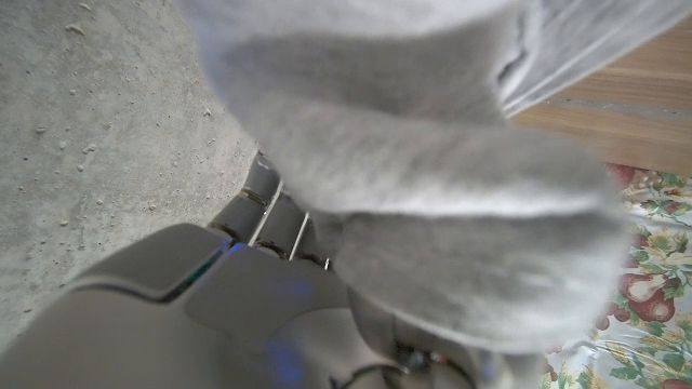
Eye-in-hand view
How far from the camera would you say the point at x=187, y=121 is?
13.1 in.
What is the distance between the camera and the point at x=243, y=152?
17.3 in.
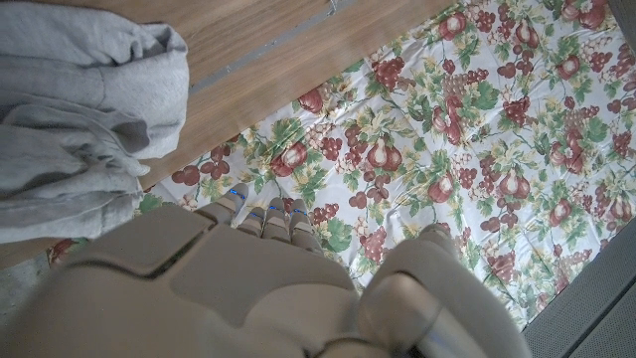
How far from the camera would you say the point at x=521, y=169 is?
25.4 in.
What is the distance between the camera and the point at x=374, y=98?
22.7 in.
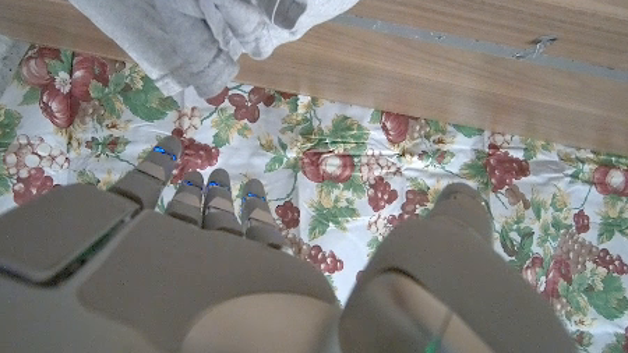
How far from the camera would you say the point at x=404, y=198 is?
23.4 in.
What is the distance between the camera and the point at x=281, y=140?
20.8 in.
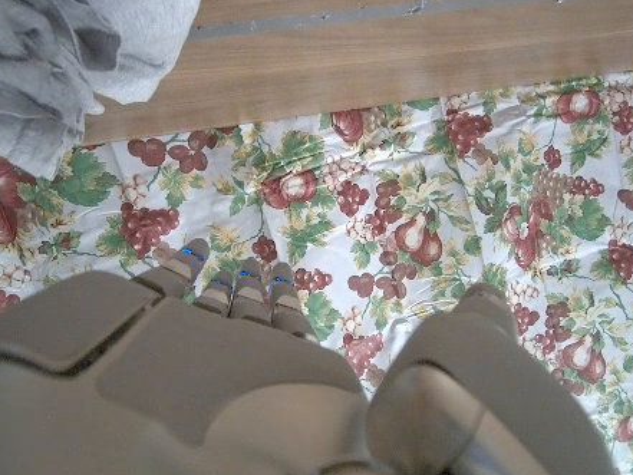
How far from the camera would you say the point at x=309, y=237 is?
21.1 in.
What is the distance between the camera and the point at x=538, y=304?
25.3 in.
